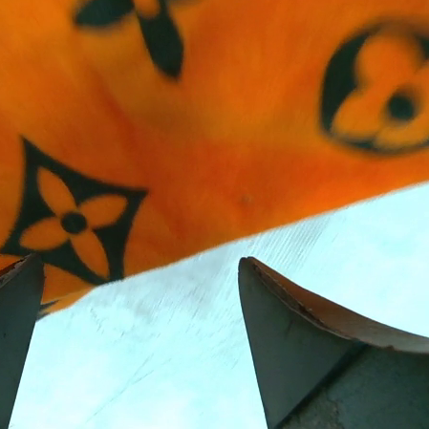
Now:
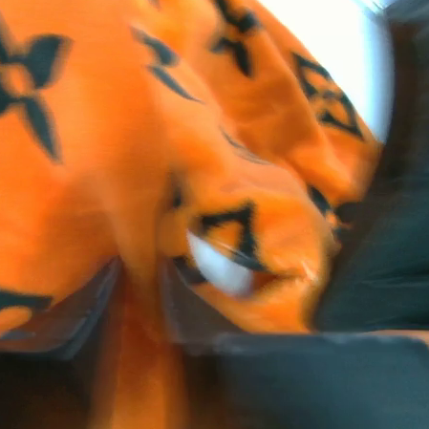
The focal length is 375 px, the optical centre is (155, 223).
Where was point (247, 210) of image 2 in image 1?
out of view
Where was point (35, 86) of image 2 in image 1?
out of view
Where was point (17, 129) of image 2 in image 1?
out of view
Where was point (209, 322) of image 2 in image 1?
on the gripper
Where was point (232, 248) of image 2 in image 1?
out of view
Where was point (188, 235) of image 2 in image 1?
out of view
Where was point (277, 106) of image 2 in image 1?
out of view
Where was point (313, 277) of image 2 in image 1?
out of view
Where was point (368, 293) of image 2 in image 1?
out of view
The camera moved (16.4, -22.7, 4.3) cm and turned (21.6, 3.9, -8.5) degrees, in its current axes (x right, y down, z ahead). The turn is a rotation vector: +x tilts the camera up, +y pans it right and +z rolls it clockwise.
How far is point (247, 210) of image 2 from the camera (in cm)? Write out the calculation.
Same point in image 1: out of view, so can't triangulate
Depth ≈ 13.9 cm
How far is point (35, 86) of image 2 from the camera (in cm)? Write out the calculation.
Same point in image 1: out of view, so can't triangulate
Depth ≈ 13.0 cm
